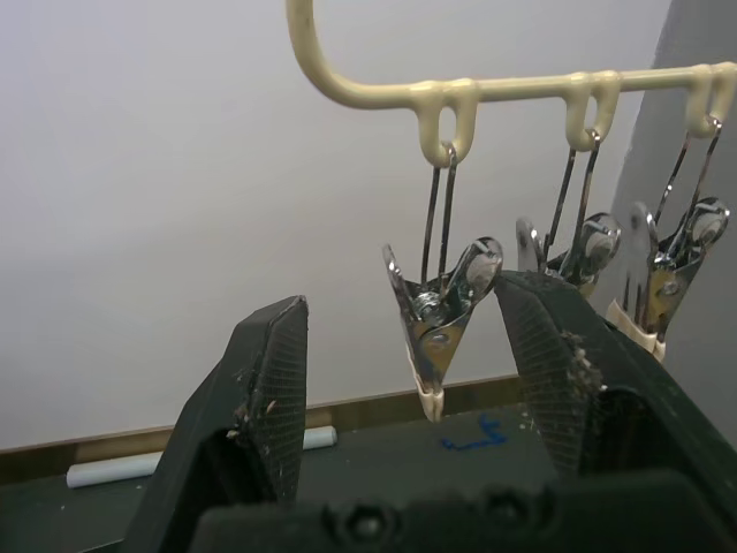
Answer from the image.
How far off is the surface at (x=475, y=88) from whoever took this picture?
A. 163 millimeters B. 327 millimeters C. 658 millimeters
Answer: A
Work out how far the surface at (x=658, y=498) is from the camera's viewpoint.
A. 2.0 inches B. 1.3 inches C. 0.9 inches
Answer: A
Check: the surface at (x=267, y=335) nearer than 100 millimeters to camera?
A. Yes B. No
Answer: A
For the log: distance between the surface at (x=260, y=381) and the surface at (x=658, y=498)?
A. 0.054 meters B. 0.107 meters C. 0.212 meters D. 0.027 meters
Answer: A
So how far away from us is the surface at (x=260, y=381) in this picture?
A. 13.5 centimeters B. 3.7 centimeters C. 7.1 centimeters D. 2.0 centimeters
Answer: C
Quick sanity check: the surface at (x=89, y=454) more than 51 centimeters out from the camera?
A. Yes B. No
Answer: A
